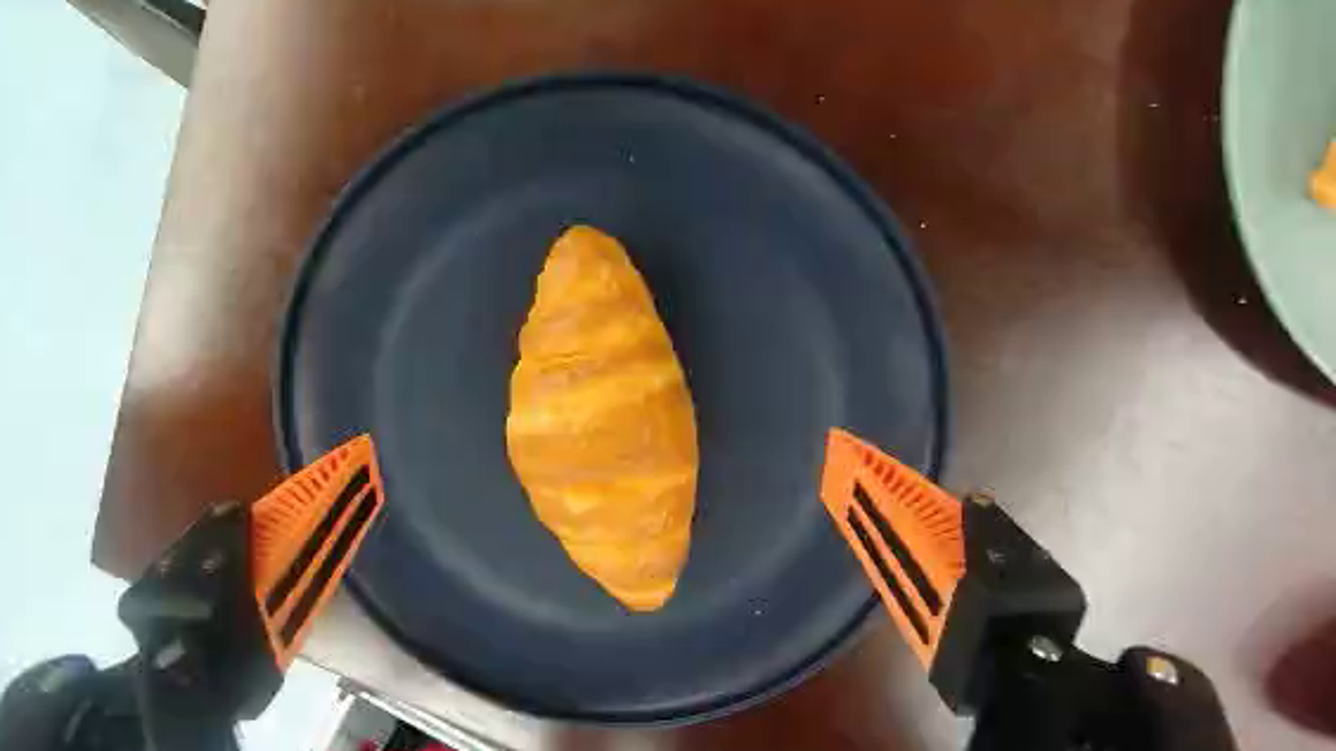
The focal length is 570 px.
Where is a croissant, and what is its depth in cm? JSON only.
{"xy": [607, 420], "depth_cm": 18.2}
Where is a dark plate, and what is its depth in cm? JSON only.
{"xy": [792, 316], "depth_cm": 21.0}
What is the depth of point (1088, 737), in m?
0.102
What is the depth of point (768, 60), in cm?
20.2
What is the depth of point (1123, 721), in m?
0.097
